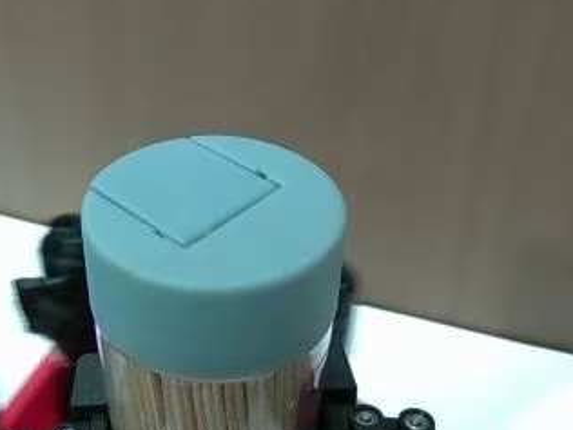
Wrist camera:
(1) How far are pixel (316, 40) and pixel (133, 69) from each other?
A) 1.7cm
B) 3.5cm
C) 7.0cm
D) 14.2cm
Solution: D)
(2) How far does pixel (133, 69) lie from the point of view of this shot?
A) 100.8cm
B) 26.2cm
C) 13.3cm
D) 51.3cm
Solution: D)
(3) Between pixel (169, 242) and pixel (514, 254), which is further from where the shot was taken?
A) pixel (169, 242)
B) pixel (514, 254)
Solution: B)
(4) Is pixel (407, 307) farther from the camera than pixel (316, 40), or is it the other way around?
A) pixel (316, 40)
B) pixel (407, 307)
Solution: B)
(5) Checking: how far is pixel (510, 311) from my camera right now?
A) 93.9cm
B) 52.6cm
Solution: B)
(6) Work out how far pixel (515, 129) is from the camera's viewpoint.
A) 45.4cm
B) 171.3cm
C) 88.2cm
Solution: A)
(7) Pixel (514, 254) and pixel (407, 307): distance?
A) 9.0cm
B) 32.7cm
C) 13.9cm
D) 21.3cm
Solution: A)
